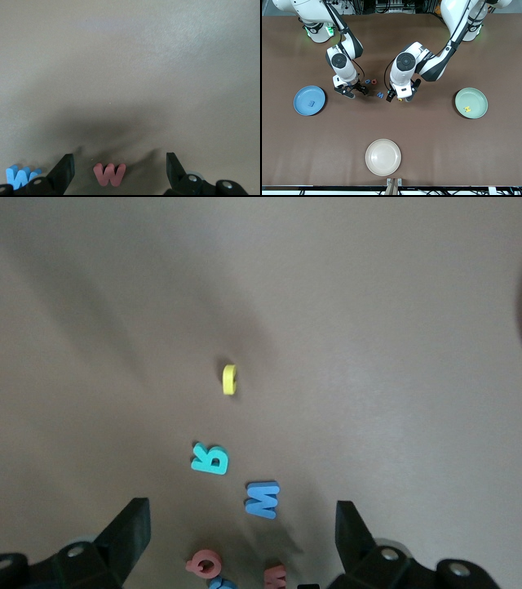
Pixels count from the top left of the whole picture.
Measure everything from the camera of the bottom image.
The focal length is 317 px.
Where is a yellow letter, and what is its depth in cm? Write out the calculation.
Position in the image: (230, 379)
Edges: (229, 364), (229, 395)
Span in pixels = 395 - 364 = 31 px
Actual span ≈ 2.5 cm
Distance from the camera = focal length * actual span / span in pixels = 317 * 2.5 / 31 = 25.6 cm
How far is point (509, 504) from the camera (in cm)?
32.0
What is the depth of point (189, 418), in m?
0.296
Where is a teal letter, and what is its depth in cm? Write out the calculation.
Position in the image: (210, 458)
Edges: (194, 456), (228, 462)
Span in pixels = sqrt((228 - 194)^2 + (462 - 456)^2) = 35 px
Actual span ≈ 3.3 cm
Distance from the camera = focal length * actual span / span in pixels = 317 * 3.3 / 35 = 29.9 cm
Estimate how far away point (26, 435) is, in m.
0.301
